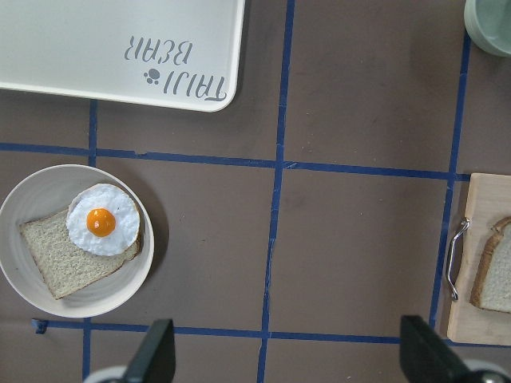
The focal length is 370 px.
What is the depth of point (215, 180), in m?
0.486
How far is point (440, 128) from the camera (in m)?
0.489
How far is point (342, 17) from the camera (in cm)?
46.9
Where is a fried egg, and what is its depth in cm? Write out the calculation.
Position in the image: (104, 217)
Opposite edges: (66, 219), (139, 219)
Span in pixels = 139 − 66 = 73 px
Physical span ≈ 8.6 cm
Depth = focal length × physical span ÷ span in pixels = 370 × 8.6 ÷ 73 = 43.6 cm
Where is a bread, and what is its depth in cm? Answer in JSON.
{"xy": [68, 267], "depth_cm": 46.7}
